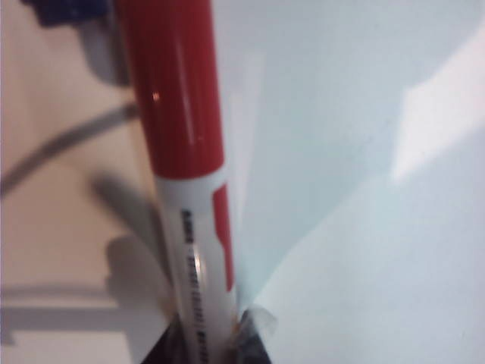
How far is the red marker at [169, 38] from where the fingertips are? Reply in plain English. The fingertips are 7.1 centimetres from the red marker at [169, 38].
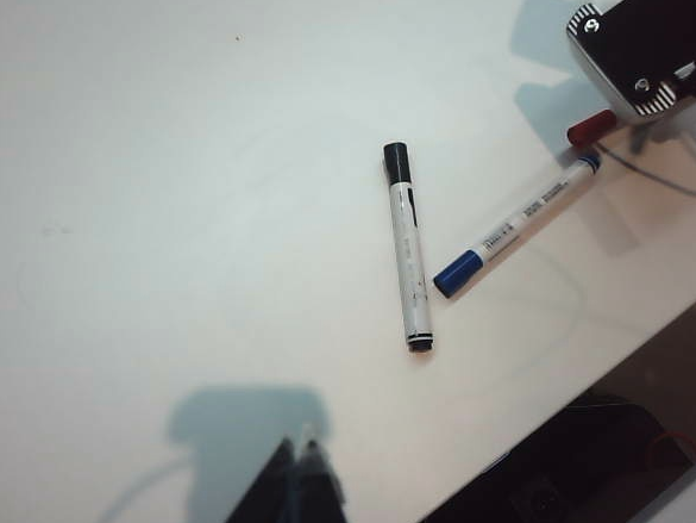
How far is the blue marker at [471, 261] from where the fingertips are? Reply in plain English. The fingertips are 27.0 centimetres from the blue marker at [471, 261].
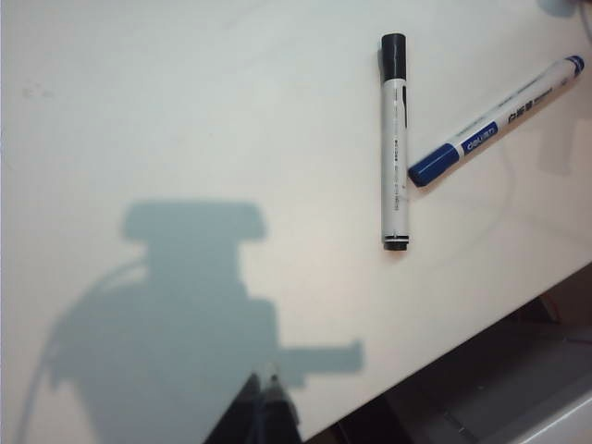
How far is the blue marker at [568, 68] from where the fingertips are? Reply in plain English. The fingertips are 30.5 centimetres from the blue marker at [568, 68].
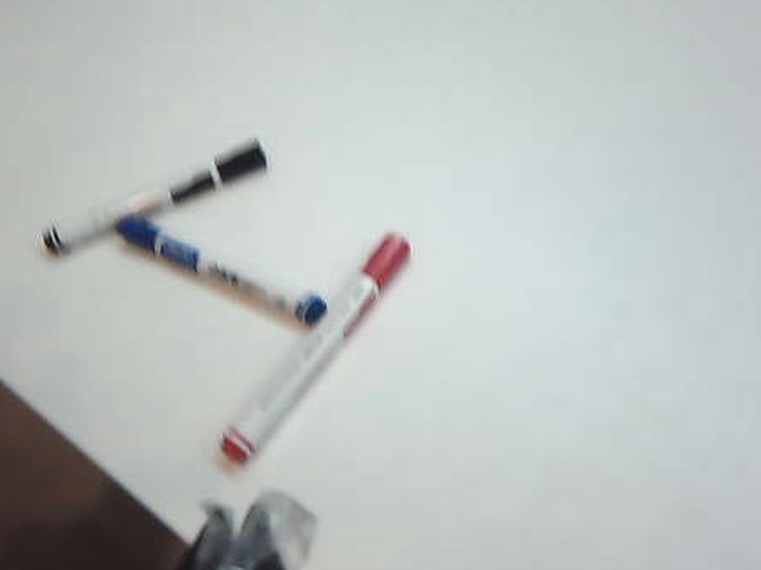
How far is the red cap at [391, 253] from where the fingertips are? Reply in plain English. The fingertips are 31.9 centimetres from the red cap at [391, 253].
